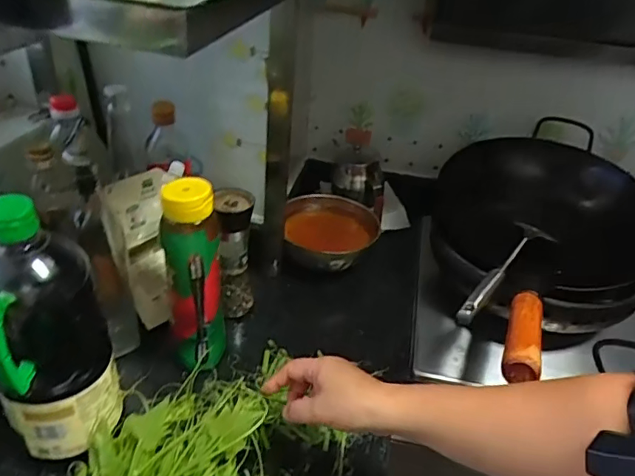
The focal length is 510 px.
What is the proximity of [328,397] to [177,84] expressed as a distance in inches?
19.92

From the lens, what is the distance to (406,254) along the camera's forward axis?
2.912 feet

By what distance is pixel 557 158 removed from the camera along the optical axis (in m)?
0.819

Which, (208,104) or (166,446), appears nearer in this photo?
(166,446)

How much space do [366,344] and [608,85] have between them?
536 mm

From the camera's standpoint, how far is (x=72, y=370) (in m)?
0.474

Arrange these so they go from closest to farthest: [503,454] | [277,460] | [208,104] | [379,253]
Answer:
[503,454] → [277,460] → [208,104] → [379,253]

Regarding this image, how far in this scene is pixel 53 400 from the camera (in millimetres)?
472

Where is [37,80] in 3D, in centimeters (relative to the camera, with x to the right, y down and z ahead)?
(-40.2, -22.7, 73.4)

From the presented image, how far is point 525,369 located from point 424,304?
287 millimetres

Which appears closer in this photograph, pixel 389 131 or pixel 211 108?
pixel 211 108

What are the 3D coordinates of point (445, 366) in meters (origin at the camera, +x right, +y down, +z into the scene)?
(0.168, 0.169, 0.672)

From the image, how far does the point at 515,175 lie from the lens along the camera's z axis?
0.829 m

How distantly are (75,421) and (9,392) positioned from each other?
6.6 centimetres

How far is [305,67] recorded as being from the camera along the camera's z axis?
0.977 m

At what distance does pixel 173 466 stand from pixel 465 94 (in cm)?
70.7

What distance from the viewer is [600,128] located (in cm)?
86.9

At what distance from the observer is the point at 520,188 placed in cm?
84.3

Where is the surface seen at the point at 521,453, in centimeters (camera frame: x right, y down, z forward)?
(15.6, 16.5, 39.1)

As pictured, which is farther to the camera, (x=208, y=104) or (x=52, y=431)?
(x=208, y=104)

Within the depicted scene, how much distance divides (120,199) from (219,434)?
33.3cm

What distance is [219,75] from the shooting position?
2.398 feet

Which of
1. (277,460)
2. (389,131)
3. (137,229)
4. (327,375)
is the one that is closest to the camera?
(327,375)
